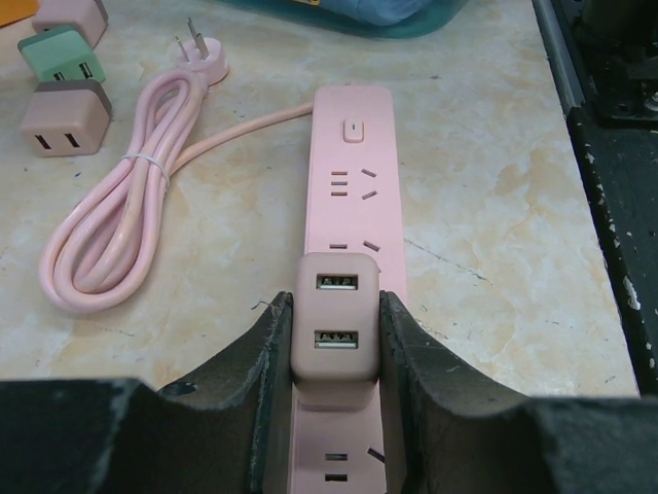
Need depth of pixel <621, 323> from the camera. In inches, please. Roughly is fine.

8 inches

Find out if pixel <373, 365> is farther than 3 inches from the camera
Reply YES or NO.

YES

How far is pixel <597, 111> from where the picture was taken? In inches, please. Roughly is fine.

11 inches

Estimate how far from the lens pixel <33, 76> is. In inches, please. Roughly is fine.

13 inches

Next, the distance between pixel <597, 111> and pixel <621, 323>. In inches, please. Roughly is fine.

6 inches

Give the depth of pixel <401, 27> relative to the camera. In inches, please. Roughly is fine.

14 inches

How much distance separates the camera from pixel <455, 89>? In inches, please. Roughly is fine.

12 inches

What's the depth of pixel <653, 321> in this frame? In inches, please. Roughly is fine.

8 inches

